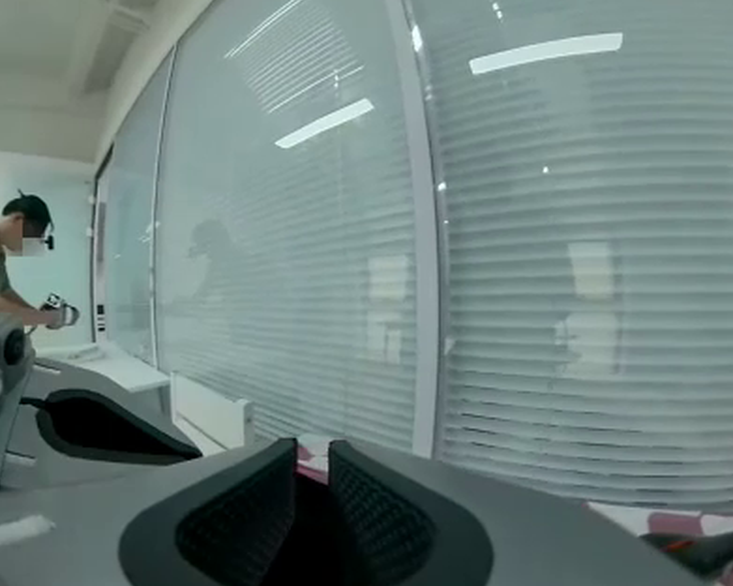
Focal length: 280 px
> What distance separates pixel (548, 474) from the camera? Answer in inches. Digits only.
13.2
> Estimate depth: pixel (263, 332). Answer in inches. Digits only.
24.3
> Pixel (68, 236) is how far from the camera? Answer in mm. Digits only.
1833
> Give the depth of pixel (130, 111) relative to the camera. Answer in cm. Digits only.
132.3
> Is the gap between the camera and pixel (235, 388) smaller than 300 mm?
No
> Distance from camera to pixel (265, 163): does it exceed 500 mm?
Yes
